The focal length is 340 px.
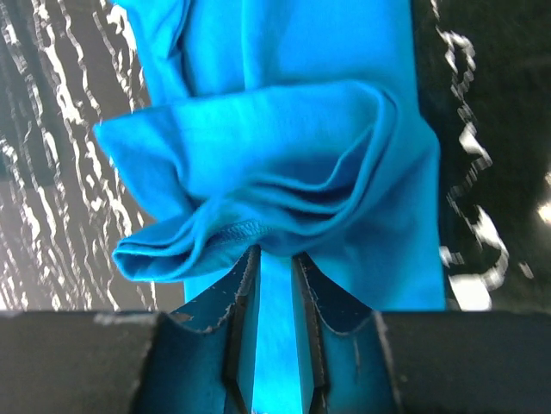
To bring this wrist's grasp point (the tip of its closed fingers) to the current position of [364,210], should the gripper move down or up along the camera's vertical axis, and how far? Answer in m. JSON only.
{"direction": "up", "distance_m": 0.020}

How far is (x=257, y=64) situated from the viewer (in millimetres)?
136

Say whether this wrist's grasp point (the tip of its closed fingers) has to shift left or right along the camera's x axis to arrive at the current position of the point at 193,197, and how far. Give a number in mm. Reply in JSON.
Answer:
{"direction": "left", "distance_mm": 44}

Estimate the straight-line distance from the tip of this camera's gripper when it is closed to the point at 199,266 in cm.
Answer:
4.0

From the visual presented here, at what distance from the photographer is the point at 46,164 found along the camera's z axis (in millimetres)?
325

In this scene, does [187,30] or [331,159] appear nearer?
[331,159]

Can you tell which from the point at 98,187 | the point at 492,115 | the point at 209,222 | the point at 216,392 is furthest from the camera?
the point at 98,187

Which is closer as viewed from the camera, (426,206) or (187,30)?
(426,206)

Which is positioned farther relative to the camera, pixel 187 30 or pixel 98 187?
pixel 98 187

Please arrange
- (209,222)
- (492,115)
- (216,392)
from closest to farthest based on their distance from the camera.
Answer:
1. (216,392)
2. (492,115)
3. (209,222)

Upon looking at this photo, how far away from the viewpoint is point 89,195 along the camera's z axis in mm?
292

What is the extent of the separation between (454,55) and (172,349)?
129mm

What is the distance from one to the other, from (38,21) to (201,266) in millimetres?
255

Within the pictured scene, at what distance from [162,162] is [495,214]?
0.153m

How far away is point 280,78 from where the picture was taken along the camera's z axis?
0.138m

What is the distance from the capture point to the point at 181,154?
17.2 centimetres

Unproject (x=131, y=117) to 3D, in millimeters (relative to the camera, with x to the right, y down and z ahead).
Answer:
(-74, -46, 168)

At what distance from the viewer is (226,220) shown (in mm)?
151

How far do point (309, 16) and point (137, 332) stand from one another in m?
0.126

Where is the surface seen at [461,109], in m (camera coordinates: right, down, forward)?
(0.066, -0.037, 0.121)

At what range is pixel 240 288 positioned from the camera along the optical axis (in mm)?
100

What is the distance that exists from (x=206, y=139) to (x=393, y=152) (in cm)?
9.0

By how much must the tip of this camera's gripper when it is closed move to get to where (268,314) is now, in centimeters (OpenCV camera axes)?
(-0.4, 3.4, 2.5)

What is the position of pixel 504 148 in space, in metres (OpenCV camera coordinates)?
(0.079, -0.022, 0.117)

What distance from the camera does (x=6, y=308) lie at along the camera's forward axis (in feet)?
1.804

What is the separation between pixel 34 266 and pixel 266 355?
0.388 meters

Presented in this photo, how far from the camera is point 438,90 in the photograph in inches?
4.86
